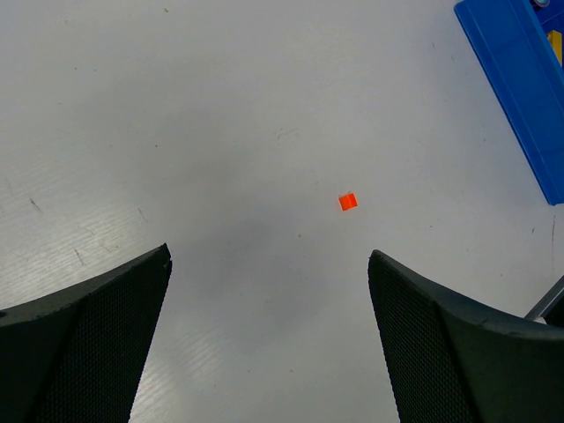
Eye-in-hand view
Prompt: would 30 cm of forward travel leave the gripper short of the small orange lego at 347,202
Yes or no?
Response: no

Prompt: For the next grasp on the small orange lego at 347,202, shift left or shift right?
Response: right

